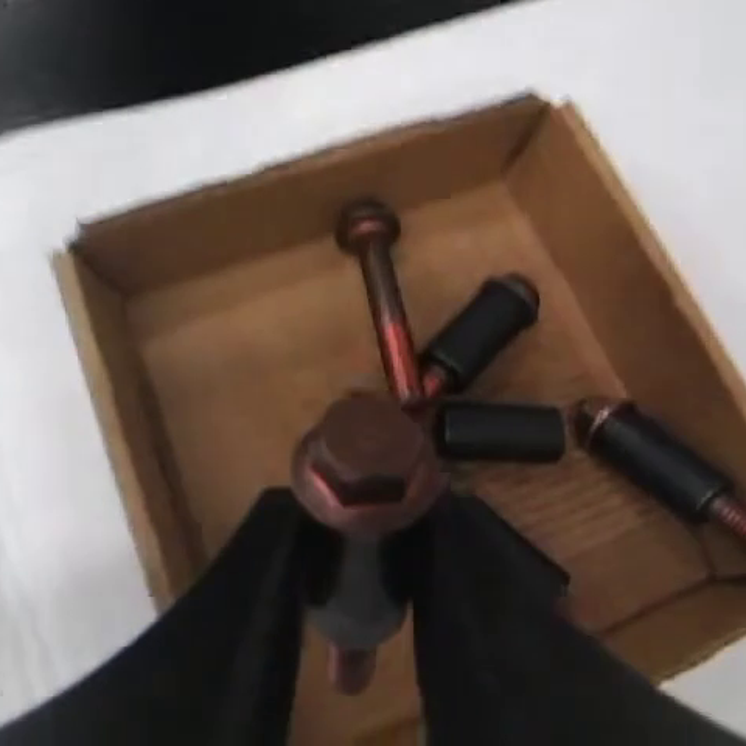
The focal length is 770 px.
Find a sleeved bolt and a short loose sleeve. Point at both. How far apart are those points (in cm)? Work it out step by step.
Sleeved bolt: at (655, 463), depth ~ 21.0 cm
Short loose sleeve: at (499, 431), depth ~ 22.1 cm
Offset in the image plane ~ 4.0 cm
Depth offset = 22.1 - 21.0 = 1.1 cm
Total distance = sqrt(offset in the image plane**2 + depth offset**2) = sqrt(4.0**2 + 1.1**2) = 4.1 cm
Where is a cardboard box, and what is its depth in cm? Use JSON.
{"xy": [111, 358], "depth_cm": 21.0}
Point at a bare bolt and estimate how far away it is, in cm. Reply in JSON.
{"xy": [383, 311], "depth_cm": 22.7}
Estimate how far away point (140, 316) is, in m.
0.240
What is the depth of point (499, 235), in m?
0.262
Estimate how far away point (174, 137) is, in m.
0.267
